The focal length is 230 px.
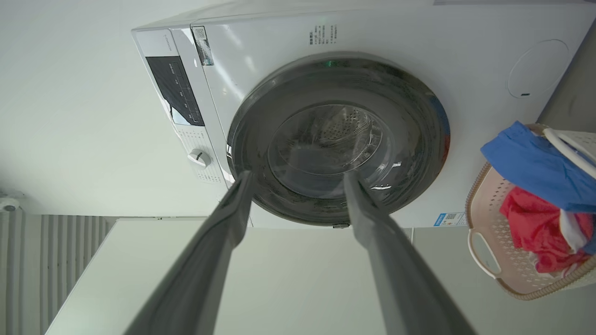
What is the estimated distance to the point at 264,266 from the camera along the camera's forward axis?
140.3 cm

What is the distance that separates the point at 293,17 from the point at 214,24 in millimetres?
134

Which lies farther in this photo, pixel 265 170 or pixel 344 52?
pixel 265 170

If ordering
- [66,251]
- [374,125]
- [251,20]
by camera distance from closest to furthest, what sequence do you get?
[251,20] < [374,125] < [66,251]

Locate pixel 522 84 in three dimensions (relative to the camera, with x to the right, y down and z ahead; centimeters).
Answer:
(44.4, -15.7, 43.0)

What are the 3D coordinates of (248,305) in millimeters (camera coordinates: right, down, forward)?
(-255, 767, 1243)

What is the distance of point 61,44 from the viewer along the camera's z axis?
0.97 metres

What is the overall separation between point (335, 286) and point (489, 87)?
1.21 m

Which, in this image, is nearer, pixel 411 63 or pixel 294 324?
pixel 411 63

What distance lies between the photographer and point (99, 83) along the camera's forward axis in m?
1.09

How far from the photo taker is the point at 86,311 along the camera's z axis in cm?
126.8

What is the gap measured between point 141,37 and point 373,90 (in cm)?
43.5

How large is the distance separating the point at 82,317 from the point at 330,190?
164.6 centimetres

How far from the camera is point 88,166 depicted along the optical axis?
1.46m

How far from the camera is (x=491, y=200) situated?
53.3 cm

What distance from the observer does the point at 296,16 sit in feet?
1.22

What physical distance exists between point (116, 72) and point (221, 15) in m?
0.96

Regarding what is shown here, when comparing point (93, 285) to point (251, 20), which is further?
point (93, 285)

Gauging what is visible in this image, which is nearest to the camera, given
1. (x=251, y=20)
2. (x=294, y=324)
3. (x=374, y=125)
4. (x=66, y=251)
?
(x=251, y=20)

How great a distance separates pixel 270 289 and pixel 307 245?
346 millimetres

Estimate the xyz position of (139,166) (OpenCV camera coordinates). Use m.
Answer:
(-0.984, 0.010, 1.439)

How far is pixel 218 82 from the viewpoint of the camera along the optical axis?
1.484 feet

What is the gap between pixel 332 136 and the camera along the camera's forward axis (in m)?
0.57
